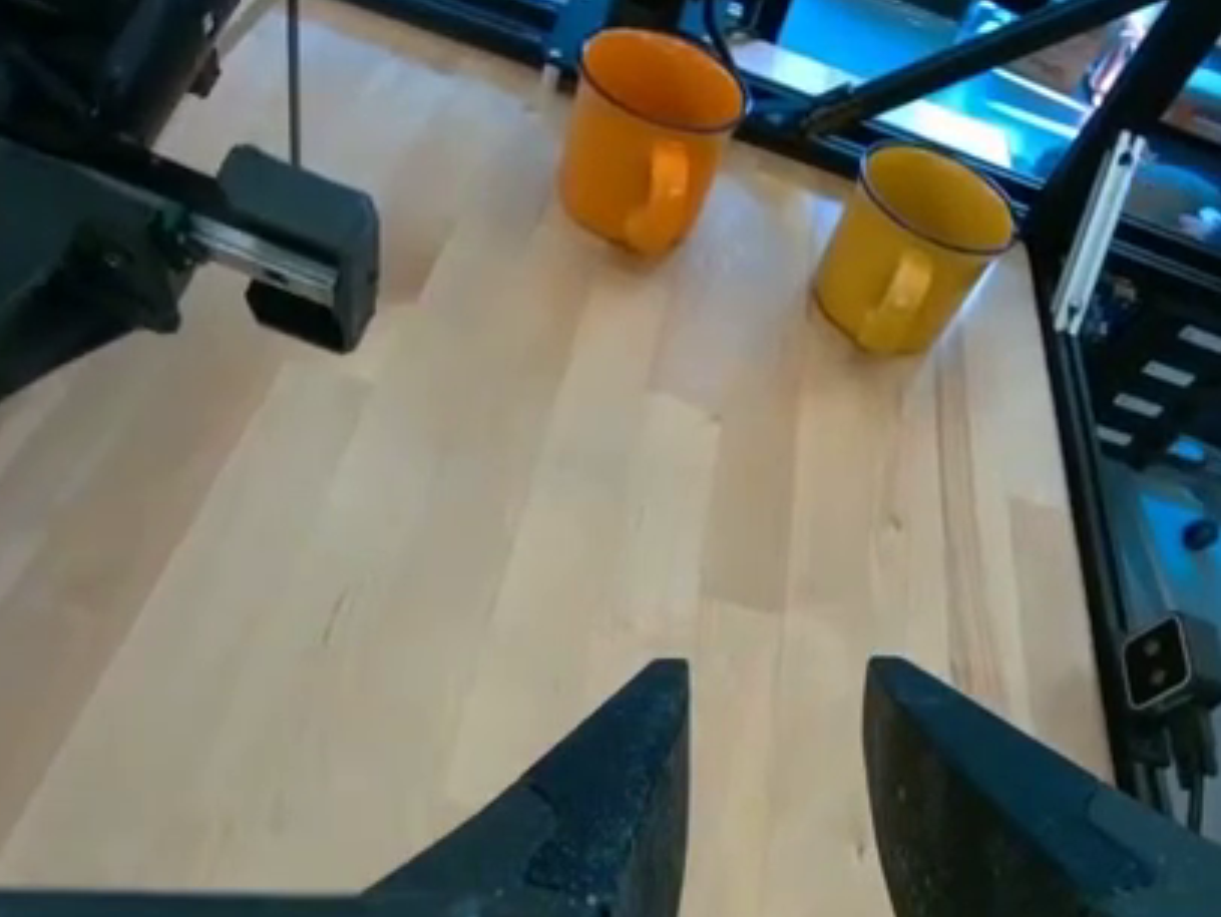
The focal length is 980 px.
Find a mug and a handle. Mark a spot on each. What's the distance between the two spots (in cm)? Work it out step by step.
Mug: pixel (891, 290), depth ≈ 60.4 cm
Handle: pixel (657, 223), depth ≈ 61.5 cm
Offset in the image plane ≈ 15.3 cm
Depth offset = 61.5 - 60.4 = 1.1 cm
Total distance = √(offset in the image plane² + depth offset²) = √(15.3² + 1.1²) = 15.3 cm
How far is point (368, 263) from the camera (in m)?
0.25
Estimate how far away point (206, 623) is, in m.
0.41
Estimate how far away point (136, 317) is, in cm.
25.6
